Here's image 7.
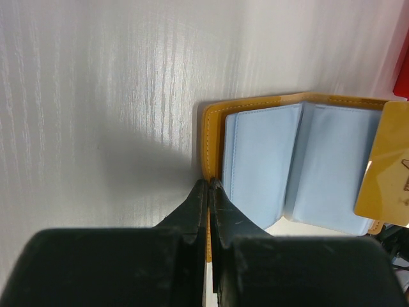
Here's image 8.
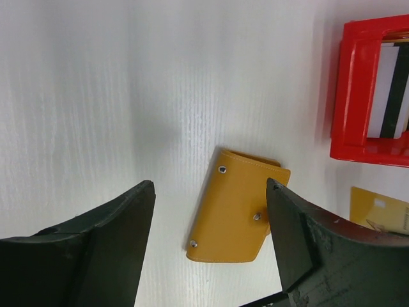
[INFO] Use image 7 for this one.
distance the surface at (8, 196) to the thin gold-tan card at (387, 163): 20.3 centimetres
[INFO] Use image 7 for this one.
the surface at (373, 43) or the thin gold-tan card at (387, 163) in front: the thin gold-tan card at (387, 163)
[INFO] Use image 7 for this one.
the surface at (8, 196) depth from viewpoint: 9.9 centimetres
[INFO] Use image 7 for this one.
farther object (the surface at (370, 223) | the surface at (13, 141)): the surface at (370, 223)
